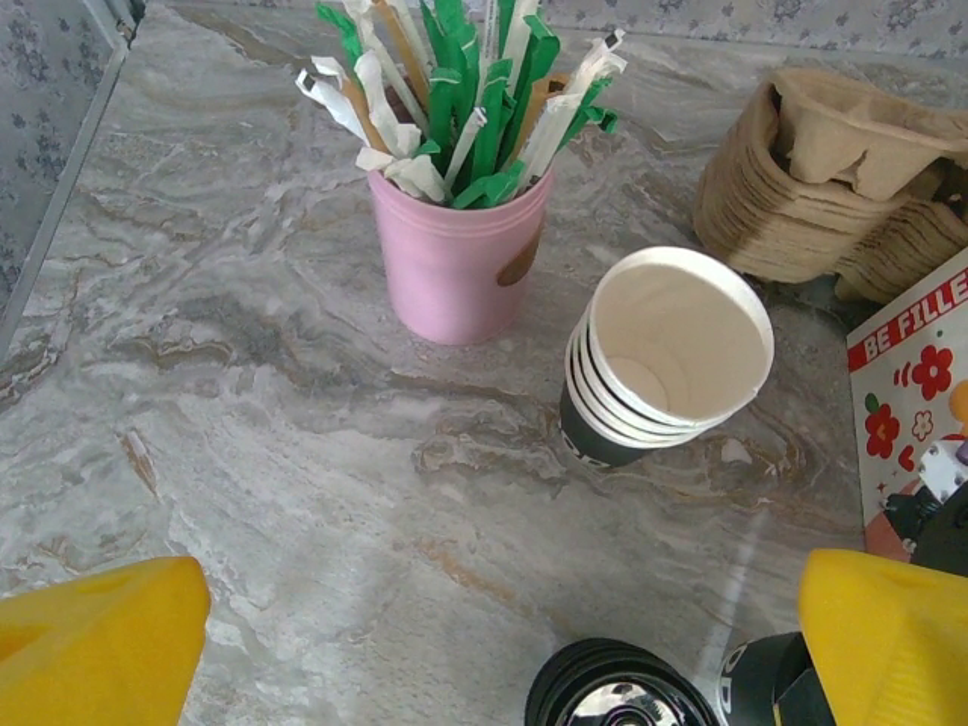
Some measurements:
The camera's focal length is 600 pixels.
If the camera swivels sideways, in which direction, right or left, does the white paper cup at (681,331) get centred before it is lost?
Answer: right
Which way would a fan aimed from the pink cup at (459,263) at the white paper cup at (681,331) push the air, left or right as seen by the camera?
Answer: right
